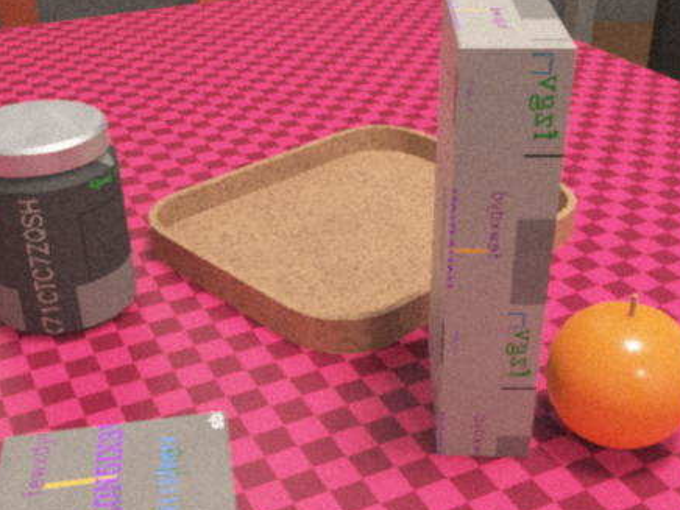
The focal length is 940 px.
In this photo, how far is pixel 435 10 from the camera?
103.2 cm

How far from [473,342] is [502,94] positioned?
4.02 inches

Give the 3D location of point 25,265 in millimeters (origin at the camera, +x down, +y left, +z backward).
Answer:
(5, 153, -457)

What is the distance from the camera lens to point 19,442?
1.028 ft

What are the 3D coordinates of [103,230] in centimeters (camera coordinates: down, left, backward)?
(-1.2, 11.7, -46.6)

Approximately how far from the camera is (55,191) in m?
0.44

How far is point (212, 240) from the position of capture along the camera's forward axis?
56.6cm

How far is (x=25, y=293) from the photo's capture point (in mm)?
465

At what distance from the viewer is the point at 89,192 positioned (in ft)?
1.48

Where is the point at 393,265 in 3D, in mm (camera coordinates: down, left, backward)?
(6, -31, -536)

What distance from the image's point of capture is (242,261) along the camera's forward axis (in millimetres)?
544

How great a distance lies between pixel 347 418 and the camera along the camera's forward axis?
42.2 cm

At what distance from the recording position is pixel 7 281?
1.526 ft
